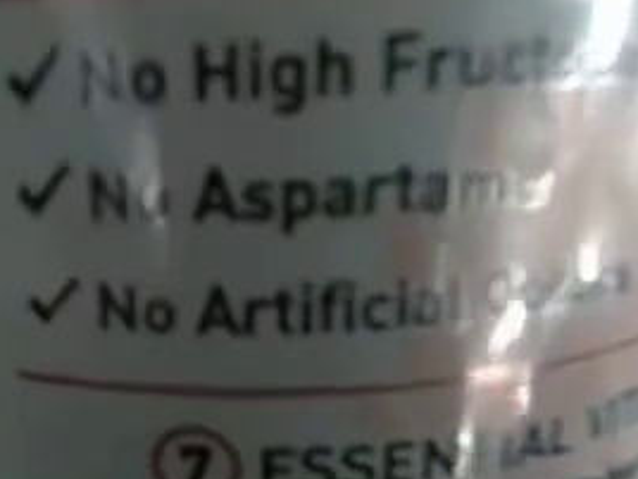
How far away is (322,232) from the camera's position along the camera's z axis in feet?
0.147

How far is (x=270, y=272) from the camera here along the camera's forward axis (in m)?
0.044

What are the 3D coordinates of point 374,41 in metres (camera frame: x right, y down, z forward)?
(0.003, -0.011, 0.044)

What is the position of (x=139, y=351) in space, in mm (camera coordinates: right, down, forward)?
(-11, 7, 45)

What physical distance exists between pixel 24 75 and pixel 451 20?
0.078ft

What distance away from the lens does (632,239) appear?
5.4 cm

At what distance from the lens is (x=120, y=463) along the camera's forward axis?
0.150 feet

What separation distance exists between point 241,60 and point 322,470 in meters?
0.024

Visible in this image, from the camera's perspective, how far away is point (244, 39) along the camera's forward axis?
42mm

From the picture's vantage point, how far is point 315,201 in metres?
0.044

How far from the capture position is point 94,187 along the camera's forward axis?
0.043 m

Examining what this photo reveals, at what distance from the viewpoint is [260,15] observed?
0.042m

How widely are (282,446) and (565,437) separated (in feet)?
0.064

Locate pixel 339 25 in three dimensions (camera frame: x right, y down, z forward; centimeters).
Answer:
(0.1, -1.1, 4.3)

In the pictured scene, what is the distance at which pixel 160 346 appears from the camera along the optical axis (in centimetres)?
4.4
